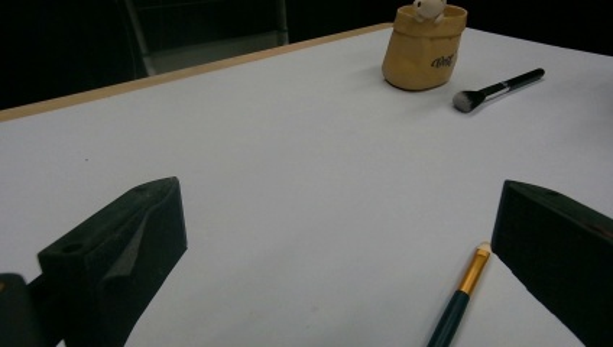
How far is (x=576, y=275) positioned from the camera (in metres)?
0.07

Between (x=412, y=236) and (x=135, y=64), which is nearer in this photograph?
(x=412, y=236)

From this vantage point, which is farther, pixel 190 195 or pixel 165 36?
pixel 165 36

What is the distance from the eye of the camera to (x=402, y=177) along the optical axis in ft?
0.80

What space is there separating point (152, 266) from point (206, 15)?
179.6 centimetres

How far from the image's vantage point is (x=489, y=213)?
212 millimetres

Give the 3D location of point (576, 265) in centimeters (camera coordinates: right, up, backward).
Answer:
(5.8, -2.0, -6.8)

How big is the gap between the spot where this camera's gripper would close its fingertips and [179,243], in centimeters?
5.4

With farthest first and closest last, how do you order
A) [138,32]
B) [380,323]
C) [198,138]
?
[138,32], [198,138], [380,323]

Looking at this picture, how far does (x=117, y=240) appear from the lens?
0.200 ft

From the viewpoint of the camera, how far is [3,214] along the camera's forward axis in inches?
8.60

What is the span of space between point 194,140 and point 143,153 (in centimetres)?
4.5

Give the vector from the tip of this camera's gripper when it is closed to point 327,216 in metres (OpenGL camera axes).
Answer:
(0.004, -0.021, -0.099)

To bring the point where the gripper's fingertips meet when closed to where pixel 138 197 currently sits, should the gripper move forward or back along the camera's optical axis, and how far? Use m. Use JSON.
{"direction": "back", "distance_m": 0.038}

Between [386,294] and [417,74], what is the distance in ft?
0.86

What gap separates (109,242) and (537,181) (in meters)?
0.28

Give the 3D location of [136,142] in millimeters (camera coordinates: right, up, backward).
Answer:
(-160, 30, -293)

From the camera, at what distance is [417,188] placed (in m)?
0.23

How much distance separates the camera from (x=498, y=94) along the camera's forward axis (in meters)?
0.34

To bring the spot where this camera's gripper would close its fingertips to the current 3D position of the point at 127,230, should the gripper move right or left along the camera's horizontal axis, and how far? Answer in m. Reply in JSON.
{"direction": "left", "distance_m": 0.046}

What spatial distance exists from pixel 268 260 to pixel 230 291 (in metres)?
0.03

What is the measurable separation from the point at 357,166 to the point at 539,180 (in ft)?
0.45

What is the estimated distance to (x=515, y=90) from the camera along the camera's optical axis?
36.0 centimetres

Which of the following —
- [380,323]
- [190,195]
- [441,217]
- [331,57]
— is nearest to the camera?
[380,323]

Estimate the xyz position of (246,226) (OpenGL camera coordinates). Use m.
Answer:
(-0.040, -0.034, -0.207)

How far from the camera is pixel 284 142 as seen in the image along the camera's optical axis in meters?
0.29

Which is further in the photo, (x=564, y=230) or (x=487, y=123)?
(x=487, y=123)
